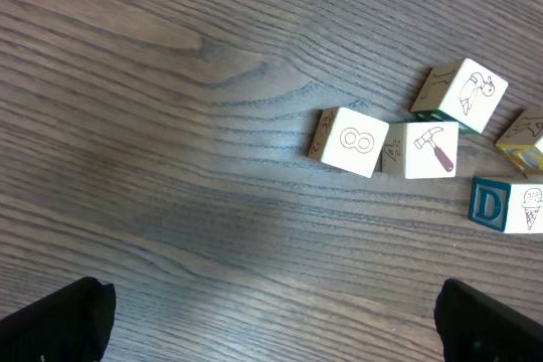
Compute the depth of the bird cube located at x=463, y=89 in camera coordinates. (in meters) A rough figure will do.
Maybe 0.17 m.
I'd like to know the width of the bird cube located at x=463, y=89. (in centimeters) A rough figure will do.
It measures about 4 cm.
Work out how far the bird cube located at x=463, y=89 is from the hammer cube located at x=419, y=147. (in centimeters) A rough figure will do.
4 cm or so.
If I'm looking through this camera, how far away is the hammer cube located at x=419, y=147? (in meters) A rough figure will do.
That's 0.17 m.
